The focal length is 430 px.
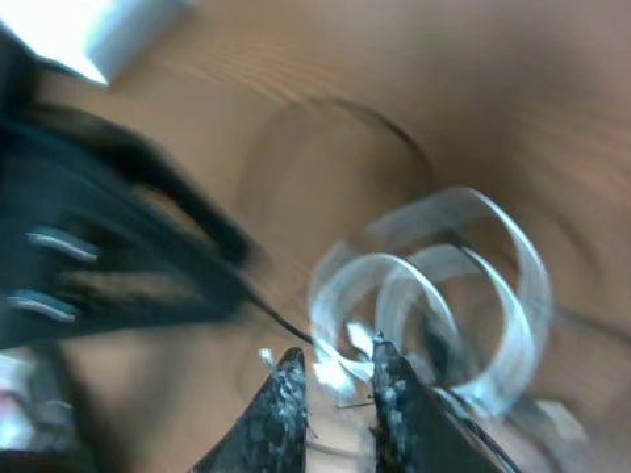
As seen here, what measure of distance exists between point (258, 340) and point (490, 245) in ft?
0.66

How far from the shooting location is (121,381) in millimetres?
444

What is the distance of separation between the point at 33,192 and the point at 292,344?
0.803 ft

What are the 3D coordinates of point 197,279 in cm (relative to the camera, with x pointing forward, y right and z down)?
(14.0, -3.8, 1.4)

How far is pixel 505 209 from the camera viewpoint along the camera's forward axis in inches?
11.11

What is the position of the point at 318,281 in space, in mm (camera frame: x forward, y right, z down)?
(350, 3, 37)

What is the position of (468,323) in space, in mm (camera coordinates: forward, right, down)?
(264, 96, 55)

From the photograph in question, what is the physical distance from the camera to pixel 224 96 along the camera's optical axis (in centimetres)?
59.7

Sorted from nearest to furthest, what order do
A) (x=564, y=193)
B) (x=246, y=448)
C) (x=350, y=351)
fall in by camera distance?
(x=246, y=448) → (x=564, y=193) → (x=350, y=351)

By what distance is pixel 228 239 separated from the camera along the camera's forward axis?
0.612 ft

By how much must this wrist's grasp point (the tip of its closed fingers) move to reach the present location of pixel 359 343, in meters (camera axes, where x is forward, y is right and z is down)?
(0.208, 0.029, 0.042)

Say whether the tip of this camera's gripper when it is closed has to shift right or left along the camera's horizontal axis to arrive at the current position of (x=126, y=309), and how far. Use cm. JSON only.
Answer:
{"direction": "left", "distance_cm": 6.3}

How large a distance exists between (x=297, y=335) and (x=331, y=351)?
0.120 ft

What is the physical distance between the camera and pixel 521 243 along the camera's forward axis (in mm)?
266

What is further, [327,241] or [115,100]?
[115,100]

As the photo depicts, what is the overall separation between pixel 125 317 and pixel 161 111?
645mm

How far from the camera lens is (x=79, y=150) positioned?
13.9 centimetres

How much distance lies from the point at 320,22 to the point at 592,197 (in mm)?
408

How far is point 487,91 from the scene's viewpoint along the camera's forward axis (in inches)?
13.17

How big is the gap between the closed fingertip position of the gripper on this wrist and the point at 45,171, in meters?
0.10

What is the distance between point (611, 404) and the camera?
20.5 cm

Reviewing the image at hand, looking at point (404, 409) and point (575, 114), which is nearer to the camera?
point (404, 409)

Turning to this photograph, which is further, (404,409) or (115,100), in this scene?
(115,100)

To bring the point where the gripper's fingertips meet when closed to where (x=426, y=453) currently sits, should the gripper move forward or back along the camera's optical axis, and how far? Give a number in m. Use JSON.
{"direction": "back", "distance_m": 0.038}

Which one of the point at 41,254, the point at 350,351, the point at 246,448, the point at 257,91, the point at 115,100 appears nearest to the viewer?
the point at 246,448

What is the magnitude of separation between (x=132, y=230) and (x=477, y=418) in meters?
0.21

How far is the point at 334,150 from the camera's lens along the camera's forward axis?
0.41 meters
